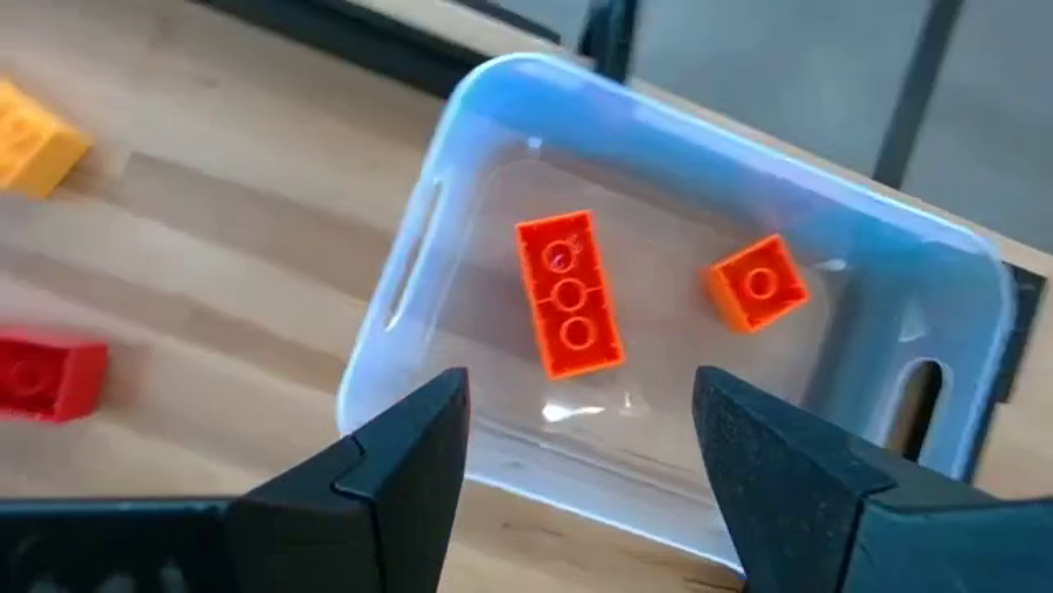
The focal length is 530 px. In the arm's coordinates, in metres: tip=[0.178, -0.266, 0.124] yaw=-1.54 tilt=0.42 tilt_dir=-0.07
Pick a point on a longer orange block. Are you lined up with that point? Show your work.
Longer orange block: at (41, 145)
Where the gripper would land: (549, 359)
Offset right in the picture: about -0.203 m
Offset up in the picture: about 0.083 m
Picture right, in the arm's axes = (cos(yaw), sin(yaw)) = (cos(-1.54), sin(-1.54)) = (0.031, -1.000)
Picture up, in the arm's axes = (-sin(yaw), cos(yaw)) = (1.000, 0.031)
Move = offset right * picture right + offset up * picture up = -0.203 * (0.031, -1.000) + 0.083 * (1.000, 0.031) = (0.077, 0.206) m
Goal = tip + move = (0.178, -0.266) + (0.077, 0.206) = (0.255, -0.060) m
Distance to move = sqrt(0.077^2 + 0.206^2) = 0.220 m
Lined up (within 0.02 m)? 0.220 >= 0.02, so no
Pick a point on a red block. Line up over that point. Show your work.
Red block: at (53, 363)
Where the gripper would land: (549, 359)
Offset right in the picture: about -0.196 m
Offset up in the picture: about -0.002 m
Picture right, in the arm's axes = (cos(yaw), sin(yaw)) = (cos(-1.54), sin(-1.54)) = (0.031, -1.000)
Picture up, in the arm's axes = (-sin(yaw), cos(yaw)) = (1.000, 0.031)
Move = offset right * picture right + offset up * picture up = -0.196 * (0.031, -1.000) + (-0.002) * (1.000, 0.031) = (-0.008, 0.196) m
Goal = tip + move = (0.178, -0.266) + (-0.008, 0.196) = (0.170, -0.070) m
Distance to move = sqrt((-0.008)^2 + 0.196^2) = 0.196 m
Already lined up (within 0.02 m)? 0.196 >= 0.02, so no
